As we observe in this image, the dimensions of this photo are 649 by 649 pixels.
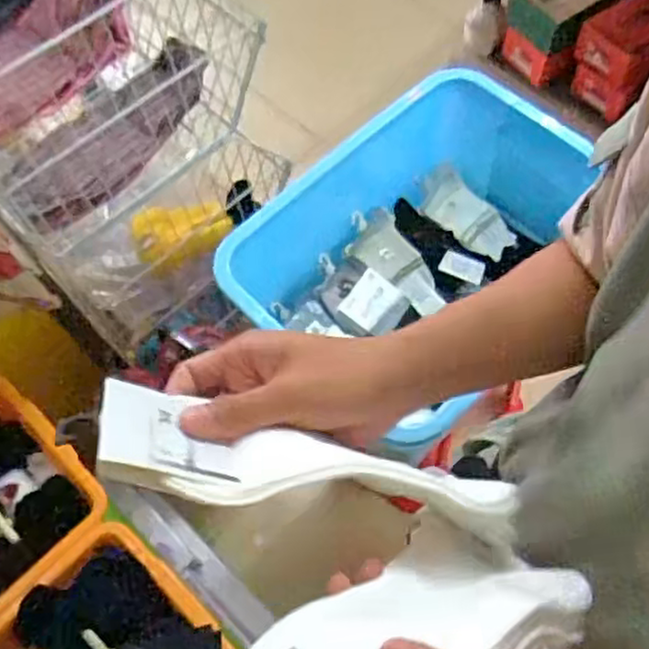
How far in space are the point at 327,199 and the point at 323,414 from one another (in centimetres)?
71.5

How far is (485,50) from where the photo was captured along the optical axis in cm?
205.5

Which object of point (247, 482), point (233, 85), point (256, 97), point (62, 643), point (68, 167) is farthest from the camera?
point (256, 97)

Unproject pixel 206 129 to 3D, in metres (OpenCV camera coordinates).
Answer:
(-0.189, -0.316, 1.134)

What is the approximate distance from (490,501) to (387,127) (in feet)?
2.488

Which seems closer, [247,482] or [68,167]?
[247,482]

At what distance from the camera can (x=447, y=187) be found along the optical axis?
1091mm

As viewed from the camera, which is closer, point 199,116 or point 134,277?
point 199,116

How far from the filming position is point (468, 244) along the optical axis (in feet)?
3.644

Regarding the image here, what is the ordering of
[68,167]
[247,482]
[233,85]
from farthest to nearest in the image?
[233,85] → [68,167] → [247,482]

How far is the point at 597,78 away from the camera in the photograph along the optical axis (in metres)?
1.694

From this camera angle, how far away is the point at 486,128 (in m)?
1.047

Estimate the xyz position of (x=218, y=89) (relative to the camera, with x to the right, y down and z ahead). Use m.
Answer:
(-0.161, -0.359, 1.072)

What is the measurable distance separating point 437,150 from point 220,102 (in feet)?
1.140

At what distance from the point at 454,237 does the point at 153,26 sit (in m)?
0.549

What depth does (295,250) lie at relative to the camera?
1068mm

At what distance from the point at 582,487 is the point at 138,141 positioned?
2.685 feet

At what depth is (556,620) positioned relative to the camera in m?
0.329

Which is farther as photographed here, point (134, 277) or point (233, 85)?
point (134, 277)

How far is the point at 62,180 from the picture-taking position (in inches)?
37.79

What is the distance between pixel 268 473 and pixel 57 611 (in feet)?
2.052

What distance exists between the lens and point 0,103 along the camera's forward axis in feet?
3.435

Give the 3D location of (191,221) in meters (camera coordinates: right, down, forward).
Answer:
(-0.237, -0.186, 1.259)
